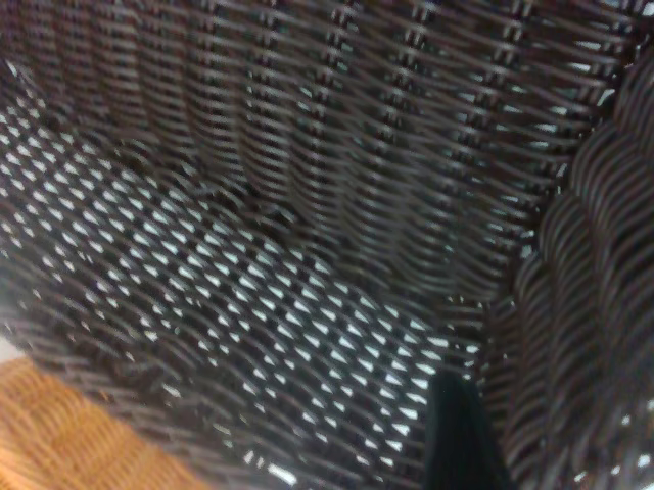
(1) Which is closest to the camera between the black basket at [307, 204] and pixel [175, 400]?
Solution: Pixel [175, 400].
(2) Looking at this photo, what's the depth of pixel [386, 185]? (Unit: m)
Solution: About 0.211 m.
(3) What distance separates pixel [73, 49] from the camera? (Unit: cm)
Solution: About 25.5 cm.
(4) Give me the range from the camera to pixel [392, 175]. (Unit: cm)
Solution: About 20.8 cm.
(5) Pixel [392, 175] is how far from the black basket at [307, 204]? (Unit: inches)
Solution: About 1.6 in.
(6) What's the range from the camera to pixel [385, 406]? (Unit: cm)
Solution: About 20.9 cm.
